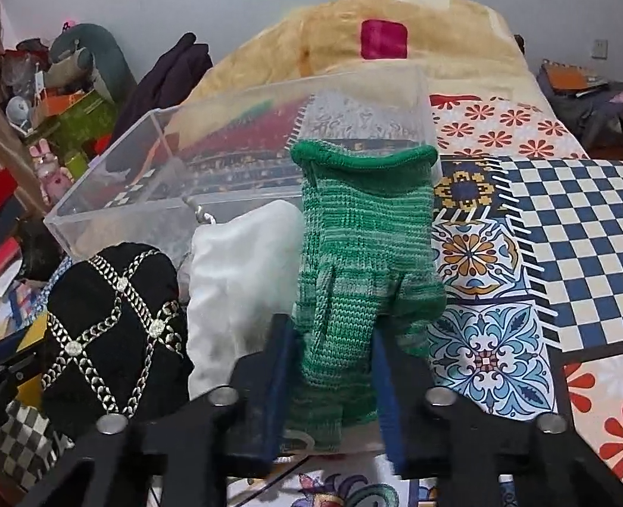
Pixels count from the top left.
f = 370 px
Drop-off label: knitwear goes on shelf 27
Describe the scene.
A gripper is reaching toward a green knitted item, with a white pouch and a black item with chains beside it. A clear plastic container is behind them, on brightly patterned fabric. A yellowish blanket and assorted clutter can be seen further back.
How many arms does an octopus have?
Eight
In this picture, how far from the camera is the spot at pixel <288, 271>? Reply in plain English.
Roughly 0.132 meters.
Which one is farther, camera-wise: the patterned bedcover at <606, 231> or the spot at pixel <543, 135>? Reply in plain English.
The spot at pixel <543, 135> lies farther out.
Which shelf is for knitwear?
Shelf 27
distance from camera to the spot at pixel <176, 292>? Reply in plain English.
That's 0.150 meters.
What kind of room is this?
Most likely a bedroom
How much distance separates the camera from the point at <362, 260>? Reply in plain English.
It's about 0.113 meters away.
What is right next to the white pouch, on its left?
A black item decorated with silver-coloured chains is to the left of the white pouch.
